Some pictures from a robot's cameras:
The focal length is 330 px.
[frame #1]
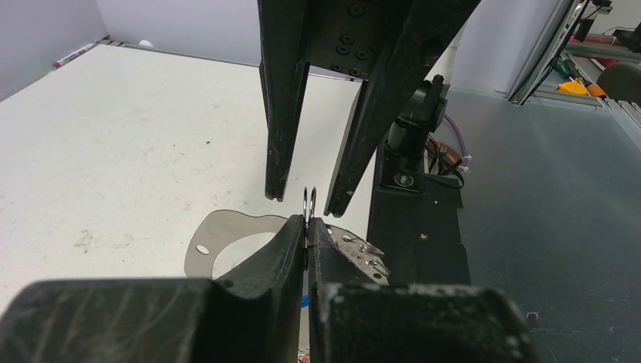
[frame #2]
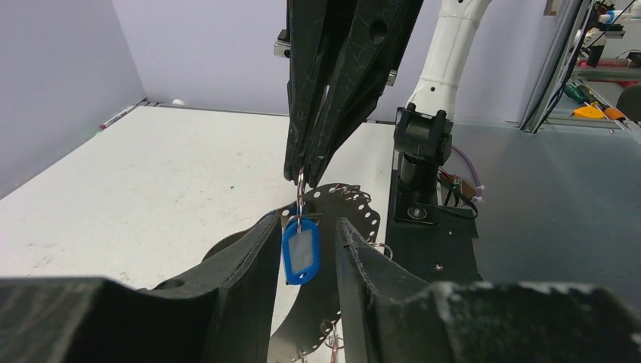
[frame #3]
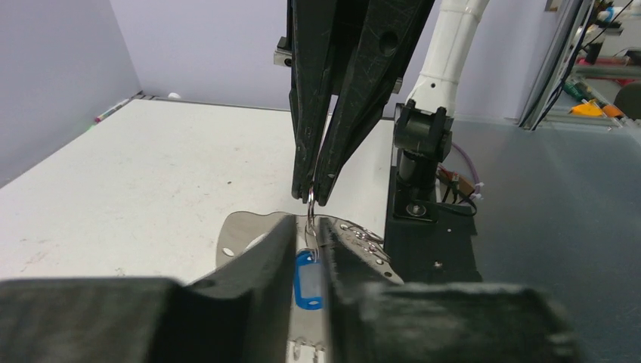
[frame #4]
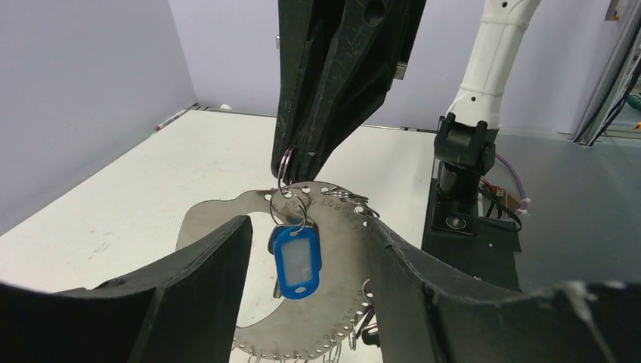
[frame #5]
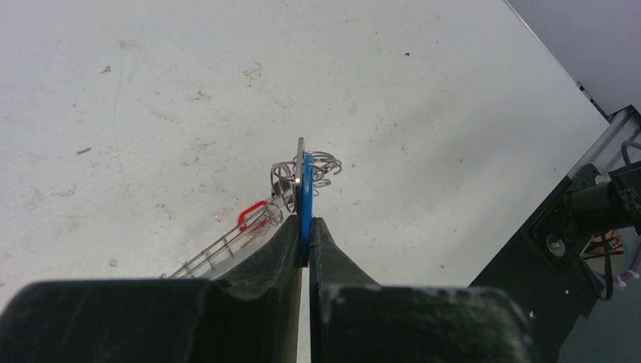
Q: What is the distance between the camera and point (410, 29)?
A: Along the camera's viewing axis, point (410, 29) is 49.9 cm out.
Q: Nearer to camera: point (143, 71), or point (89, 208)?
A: Depth-wise, of point (143, 71) and point (89, 208), the nearer is point (89, 208).
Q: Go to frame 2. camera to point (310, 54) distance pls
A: The distance between the lens and point (310, 54) is 15.5 cm.
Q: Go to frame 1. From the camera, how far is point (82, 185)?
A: Point (82, 185) lies at roughly 47.4 cm from the camera.
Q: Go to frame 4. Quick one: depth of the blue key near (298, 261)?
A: From where the picture was taken, the blue key near (298, 261) is about 15.7 cm away.
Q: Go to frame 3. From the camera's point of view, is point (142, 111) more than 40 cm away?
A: Yes
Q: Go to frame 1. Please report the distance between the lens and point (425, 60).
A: The camera depth at point (425, 60) is 11.9 cm.
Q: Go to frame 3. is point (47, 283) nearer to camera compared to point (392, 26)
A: Yes
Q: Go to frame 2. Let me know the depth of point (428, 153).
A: Looking through the camera, point (428, 153) is about 48.5 cm away.
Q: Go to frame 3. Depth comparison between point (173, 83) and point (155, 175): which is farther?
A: Looking at point (173, 83) and point (155, 175), the one further back is point (173, 83).
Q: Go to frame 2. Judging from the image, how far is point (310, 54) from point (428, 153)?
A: A string stretched from point (310, 54) to point (428, 153) would measure 37.1 cm.
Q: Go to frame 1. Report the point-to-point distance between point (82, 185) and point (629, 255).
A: Between point (82, 185) and point (629, 255), the distance is 78.7 cm.
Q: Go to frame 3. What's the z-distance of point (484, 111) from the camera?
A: The camera depth at point (484, 111) is 77.9 cm.
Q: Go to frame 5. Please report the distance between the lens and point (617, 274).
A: Seen from the camera, point (617, 274) lies at a depth of 46.2 cm.
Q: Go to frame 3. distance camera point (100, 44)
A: The z-distance from the camera to point (100, 44) is 81.0 cm.
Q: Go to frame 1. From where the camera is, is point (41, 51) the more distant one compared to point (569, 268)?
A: Yes
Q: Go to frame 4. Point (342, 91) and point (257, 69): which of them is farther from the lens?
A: Of point (342, 91) and point (257, 69), the one sitting further away is point (257, 69).
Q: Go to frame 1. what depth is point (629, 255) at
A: Measured from the camera, point (629, 255) is 45.1 cm away.
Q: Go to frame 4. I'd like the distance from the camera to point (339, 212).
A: As far as I can tell, point (339, 212) is 15.2 cm from the camera.
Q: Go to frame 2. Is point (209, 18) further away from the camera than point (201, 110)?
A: No
